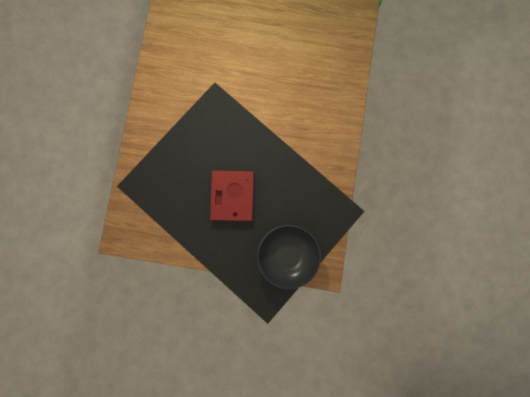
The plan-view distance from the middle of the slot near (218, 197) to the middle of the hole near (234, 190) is 5 cm.
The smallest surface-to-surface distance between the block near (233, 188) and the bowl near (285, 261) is 6 cm.
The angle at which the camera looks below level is 84°.
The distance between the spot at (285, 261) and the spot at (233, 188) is 27 cm.
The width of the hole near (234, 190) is 5 cm.
